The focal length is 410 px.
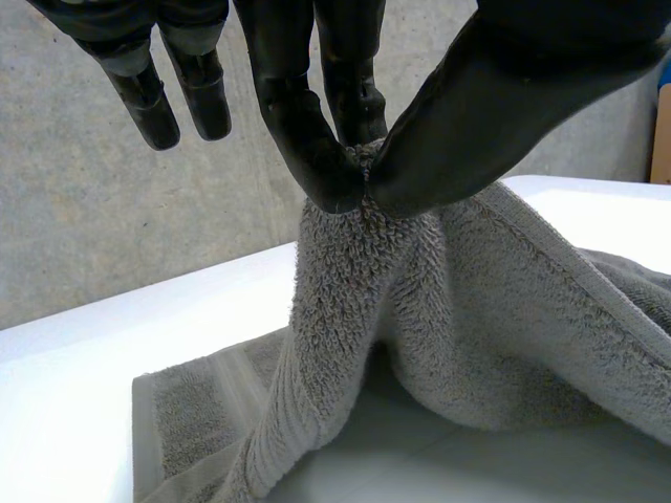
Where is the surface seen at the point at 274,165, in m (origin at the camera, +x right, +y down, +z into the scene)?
(-0.112, -0.162, 0.740)

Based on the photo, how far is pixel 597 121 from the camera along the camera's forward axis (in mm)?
1131

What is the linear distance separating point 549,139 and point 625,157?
14.58 inches

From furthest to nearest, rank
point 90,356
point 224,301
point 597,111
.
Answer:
1. point 597,111
2. point 224,301
3. point 90,356

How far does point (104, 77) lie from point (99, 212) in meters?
0.199

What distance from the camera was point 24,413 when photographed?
39.6cm

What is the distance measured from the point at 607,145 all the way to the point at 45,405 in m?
1.400

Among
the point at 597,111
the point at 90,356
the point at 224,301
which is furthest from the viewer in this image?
the point at 597,111

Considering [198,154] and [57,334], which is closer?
[57,334]

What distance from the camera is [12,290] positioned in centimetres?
60.3

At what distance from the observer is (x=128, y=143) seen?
24.69 inches

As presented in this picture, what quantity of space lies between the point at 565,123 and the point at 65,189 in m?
1.130

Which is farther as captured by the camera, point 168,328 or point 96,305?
point 96,305

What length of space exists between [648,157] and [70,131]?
1.551 meters

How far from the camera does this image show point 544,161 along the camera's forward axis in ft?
3.497

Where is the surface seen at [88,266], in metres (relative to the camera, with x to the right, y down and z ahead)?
(-0.389, 0.018, 0.641)

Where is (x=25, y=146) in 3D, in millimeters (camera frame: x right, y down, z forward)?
(-435, -152, 571)

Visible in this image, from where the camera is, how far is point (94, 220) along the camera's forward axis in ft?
2.070

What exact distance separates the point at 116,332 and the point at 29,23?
1.400ft

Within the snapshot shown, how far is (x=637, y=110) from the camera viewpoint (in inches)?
47.61

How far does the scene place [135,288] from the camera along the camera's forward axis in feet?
2.226

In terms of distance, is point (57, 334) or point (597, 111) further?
point (597, 111)

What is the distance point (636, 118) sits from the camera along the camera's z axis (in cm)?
121.6
